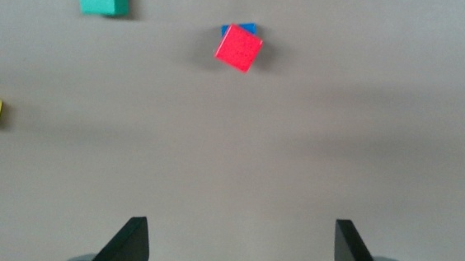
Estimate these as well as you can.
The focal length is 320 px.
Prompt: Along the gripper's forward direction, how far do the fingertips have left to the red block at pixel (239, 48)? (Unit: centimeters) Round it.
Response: 28 cm or so.

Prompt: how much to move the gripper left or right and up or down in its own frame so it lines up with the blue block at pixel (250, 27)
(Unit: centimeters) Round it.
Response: It's 1 cm to the left and 15 cm up in the gripper's frame.

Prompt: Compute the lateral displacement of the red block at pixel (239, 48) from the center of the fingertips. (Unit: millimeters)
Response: Maybe 22 mm to the left.

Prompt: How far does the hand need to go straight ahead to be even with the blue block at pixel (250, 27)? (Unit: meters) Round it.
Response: 0.32 m forward.

